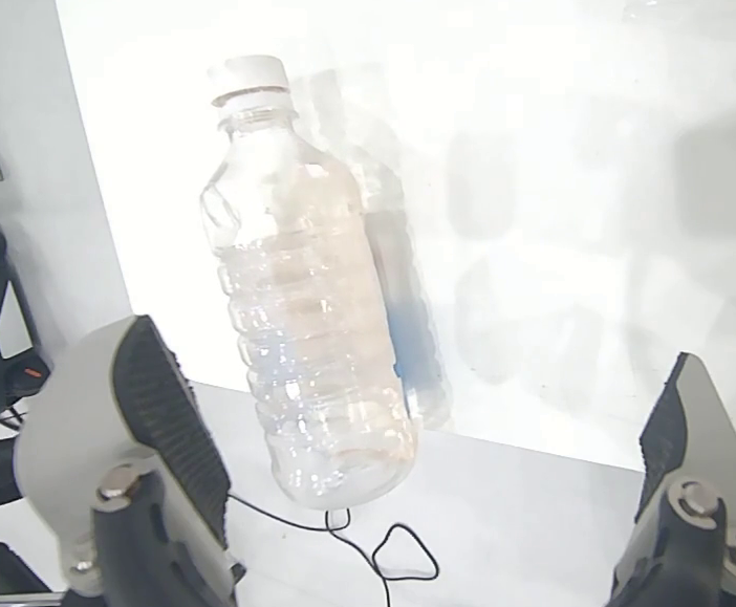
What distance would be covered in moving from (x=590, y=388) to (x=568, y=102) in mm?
110

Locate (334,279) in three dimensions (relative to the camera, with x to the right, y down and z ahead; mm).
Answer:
(-13, -9, 202)

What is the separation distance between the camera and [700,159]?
6.13 inches

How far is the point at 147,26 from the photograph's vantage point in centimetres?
27.1

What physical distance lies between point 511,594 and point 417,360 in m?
1.056

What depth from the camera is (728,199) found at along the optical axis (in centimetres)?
15.4

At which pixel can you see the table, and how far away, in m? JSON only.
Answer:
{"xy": [608, 89], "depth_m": 0.166}

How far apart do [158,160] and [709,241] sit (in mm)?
273

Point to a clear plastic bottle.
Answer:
(304, 300)

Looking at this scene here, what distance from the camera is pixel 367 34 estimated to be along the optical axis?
20.8 cm

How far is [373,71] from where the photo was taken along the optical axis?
0.211 meters

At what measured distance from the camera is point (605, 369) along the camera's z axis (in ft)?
0.624

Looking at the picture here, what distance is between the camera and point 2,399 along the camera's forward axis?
1709 mm

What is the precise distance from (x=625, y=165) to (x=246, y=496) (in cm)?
143.3

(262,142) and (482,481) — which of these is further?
(482,481)

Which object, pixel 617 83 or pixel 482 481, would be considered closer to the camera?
pixel 617 83

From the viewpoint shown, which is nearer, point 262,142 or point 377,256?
point 262,142

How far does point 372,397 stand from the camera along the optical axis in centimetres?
21.2

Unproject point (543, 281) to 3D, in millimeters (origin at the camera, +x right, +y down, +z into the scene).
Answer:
(70, -9, 195)
